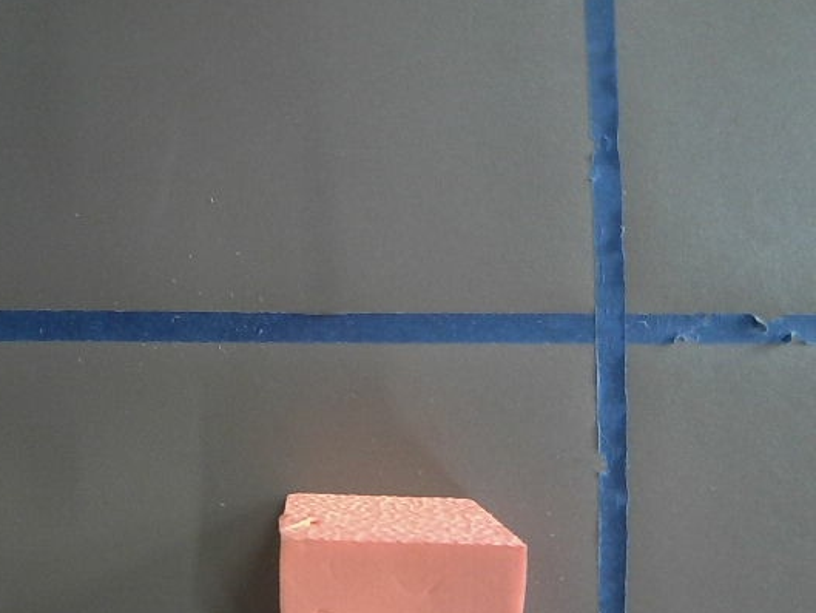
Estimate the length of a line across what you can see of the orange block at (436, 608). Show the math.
Physical span ≈ 5.6 cm
Opposite edges: (281, 606), (522, 610)
Span in pixels = √((522 − 281)² + (610 − 606)²) = 241 px
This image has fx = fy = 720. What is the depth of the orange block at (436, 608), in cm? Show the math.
Depth = focal length × physical span ÷ span in pixels = 720 × 5.6 ÷ 241 = 16.7 cm
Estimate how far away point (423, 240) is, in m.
0.23
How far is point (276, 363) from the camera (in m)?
0.23
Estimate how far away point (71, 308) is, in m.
0.23
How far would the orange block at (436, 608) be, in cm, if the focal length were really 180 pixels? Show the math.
Depth = focal length × physical span ÷ span in pixels = 180 × 5.6 ÷ 241 = 4.2 cm
